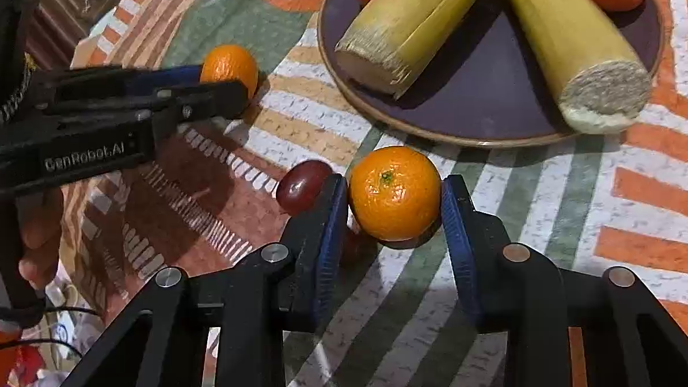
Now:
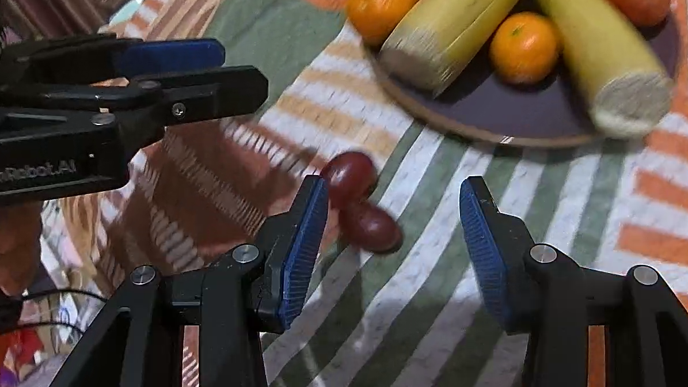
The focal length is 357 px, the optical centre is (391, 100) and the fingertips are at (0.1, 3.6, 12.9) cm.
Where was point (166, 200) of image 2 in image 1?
[137, 216]
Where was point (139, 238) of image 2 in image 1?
[116, 255]
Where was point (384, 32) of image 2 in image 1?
[340, 33]
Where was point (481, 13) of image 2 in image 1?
[437, 6]
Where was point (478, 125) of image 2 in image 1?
[441, 127]
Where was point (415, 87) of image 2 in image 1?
[373, 91]
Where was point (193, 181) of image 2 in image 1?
[162, 195]
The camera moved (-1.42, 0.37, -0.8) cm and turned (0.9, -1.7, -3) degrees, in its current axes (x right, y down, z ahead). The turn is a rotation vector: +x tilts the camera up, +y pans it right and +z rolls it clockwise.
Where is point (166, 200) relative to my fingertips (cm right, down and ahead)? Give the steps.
Same point in image 1: (137, 216)
Lens distortion: too large to triangulate
Depth by eye: about 16.3 cm
Right of the camera: about -12.5 cm
Down from the camera: about 5.5 cm
Offset = (right, down, depth) - fingertips = (-12.5, 5.5, 16.3) - (0.1, 3.6, 12.9) = (-12.6, 1.9, 3.4) cm
Would the fingertips close on that exact spot? no
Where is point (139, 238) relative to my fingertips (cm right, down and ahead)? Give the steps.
Same point in image 1: (116, 255)
Lens distortion: too large to triangulate
Depth by eye: about 15.4 cm
Right of the camera: about -14.3 cm
Down from the camera: about 7.8 cm
Offset = (right, down, depth) - fingertips = (-14.3, 7.8, 15.4) - (0.1, 3.6, 12.9) = (-14.4, 4.2, 2.5) cm
Would the fingertips close on that exact spot? no
